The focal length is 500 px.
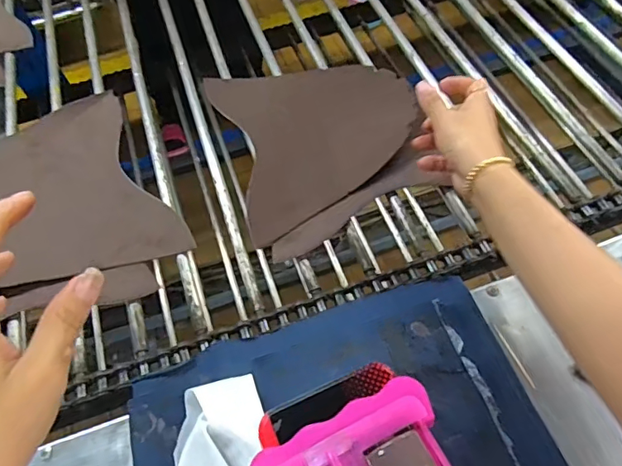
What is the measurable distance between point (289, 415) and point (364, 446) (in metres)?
0.063

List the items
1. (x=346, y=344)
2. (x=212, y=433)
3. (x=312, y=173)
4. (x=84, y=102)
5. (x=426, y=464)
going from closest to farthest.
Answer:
1. (x=426, y=464)
2. (x=212, y=433)
3. (x=346, y=344)
4. (x=312, y=173)
5. (x=84, y=102)

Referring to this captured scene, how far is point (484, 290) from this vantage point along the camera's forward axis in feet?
1.495

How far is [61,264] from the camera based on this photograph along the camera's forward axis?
0.519 meters

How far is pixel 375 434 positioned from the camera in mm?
273

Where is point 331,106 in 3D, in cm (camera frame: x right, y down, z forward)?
(2.4, -15.1, 60.4)

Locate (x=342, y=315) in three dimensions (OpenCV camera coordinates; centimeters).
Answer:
(2.8, 7.5, 46.1)

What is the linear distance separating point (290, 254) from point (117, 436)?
0.221 meters

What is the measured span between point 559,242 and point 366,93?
1.043ft

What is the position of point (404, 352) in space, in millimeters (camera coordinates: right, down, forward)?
(78, 100, 423)

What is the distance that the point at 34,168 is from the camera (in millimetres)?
572

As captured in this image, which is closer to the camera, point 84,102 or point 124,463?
point 124,463

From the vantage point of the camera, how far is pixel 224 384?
1.284ft

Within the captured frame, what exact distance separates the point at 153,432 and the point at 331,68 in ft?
1.554

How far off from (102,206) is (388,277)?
1.060ft

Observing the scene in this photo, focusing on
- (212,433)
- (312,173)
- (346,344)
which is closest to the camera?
(212,433)

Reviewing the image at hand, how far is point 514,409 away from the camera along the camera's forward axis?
39.5 centimetres

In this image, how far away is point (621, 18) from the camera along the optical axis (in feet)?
2.158

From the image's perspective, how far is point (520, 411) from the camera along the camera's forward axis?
395 millimetres

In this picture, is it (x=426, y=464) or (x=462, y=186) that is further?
(x=462, y=186)

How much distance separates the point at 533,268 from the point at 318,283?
197mm

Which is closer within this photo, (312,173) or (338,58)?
(312,173)

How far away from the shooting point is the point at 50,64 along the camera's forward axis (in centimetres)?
69.6
